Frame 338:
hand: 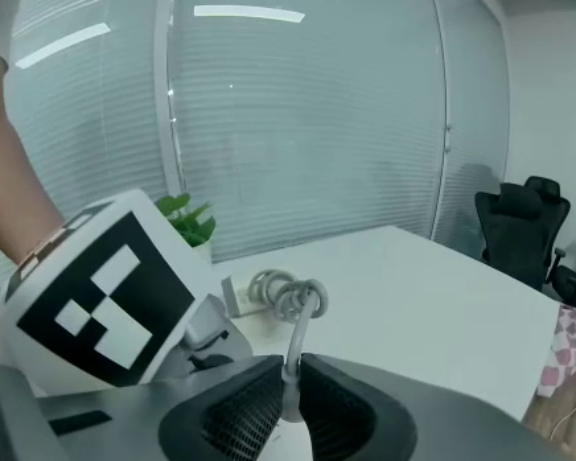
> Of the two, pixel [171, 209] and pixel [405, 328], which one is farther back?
Pixel [171, 209]
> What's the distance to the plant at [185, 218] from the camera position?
38.4 cm
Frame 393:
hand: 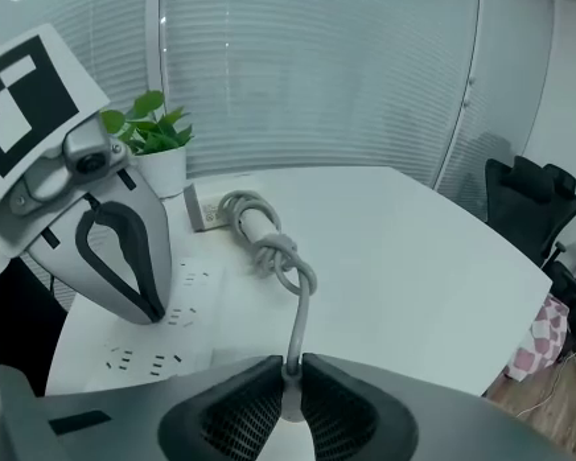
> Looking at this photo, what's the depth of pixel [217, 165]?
55.8 cm
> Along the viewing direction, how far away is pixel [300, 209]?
37.0 cm
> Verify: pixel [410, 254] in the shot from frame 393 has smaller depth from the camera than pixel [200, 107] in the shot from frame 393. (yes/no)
Yes
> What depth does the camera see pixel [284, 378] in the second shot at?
8.8 cm
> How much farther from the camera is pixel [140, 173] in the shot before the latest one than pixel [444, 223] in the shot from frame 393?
9.6 cm
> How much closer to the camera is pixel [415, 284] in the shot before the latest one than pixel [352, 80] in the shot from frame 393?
14.1 cm
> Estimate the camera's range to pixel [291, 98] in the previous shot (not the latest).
52.1 cm
